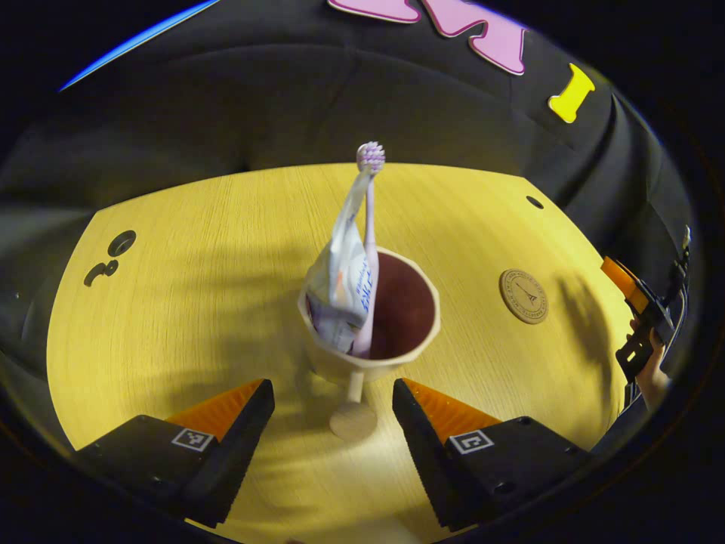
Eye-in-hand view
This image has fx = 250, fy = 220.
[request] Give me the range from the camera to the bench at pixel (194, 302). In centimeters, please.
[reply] 19.3
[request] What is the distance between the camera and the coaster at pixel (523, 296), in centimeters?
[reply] 26.6
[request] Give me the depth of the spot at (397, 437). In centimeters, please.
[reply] 15.4
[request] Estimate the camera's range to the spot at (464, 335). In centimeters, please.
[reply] 22.4
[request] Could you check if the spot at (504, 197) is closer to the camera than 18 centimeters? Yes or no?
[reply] No
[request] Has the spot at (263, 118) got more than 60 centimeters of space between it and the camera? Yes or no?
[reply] No
